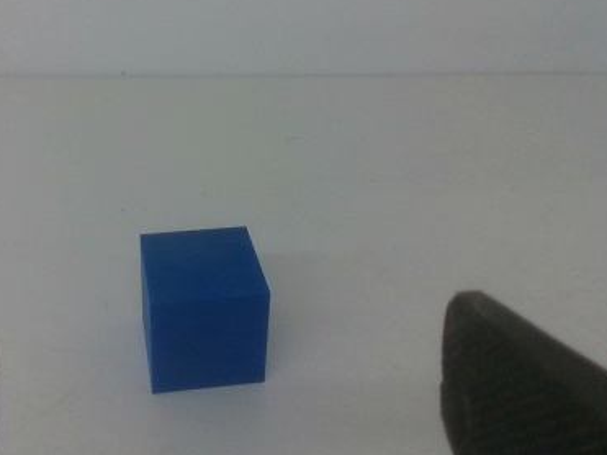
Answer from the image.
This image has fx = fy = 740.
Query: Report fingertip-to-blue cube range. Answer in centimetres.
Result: ~19.3cm
